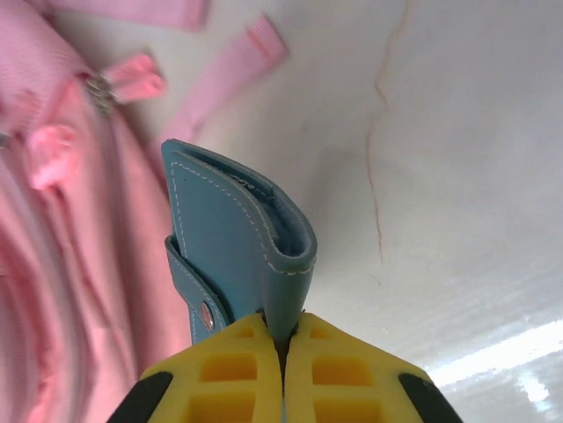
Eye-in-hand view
Q: Estimate the camera's range to the spot at [332, 264].
A: 0.114 metres
B: 0.187 metres
A: B
Q: Work out whether the spot at [496, 40] or the spot at [90, 362] is the more distant one.
A: the spot at [90, 362]
B: the spot at [496, 40]
A: A
Q: Is the spot at [195, 82] more remote from the camera than the spot at [244, 271]?
A: No
B: Yes
A: B
Q: Find the distance between the spot at [495, 128] and the camera.
A: 0.144 metres
B: 0.078 metres
C: 0.266 metres
D: 0.042 metres
A: A
Q: How far does the spot at [335, 296] lie from the point of view of this shot?
A: 0.105 metres
B: 0.189 metres
A: B
Q: What's the as-the-crow-flies distance from the spot at [244, 271] to the spot at [495, 128]?
A: 0.121 metres
B: 0.069 metres
A: A
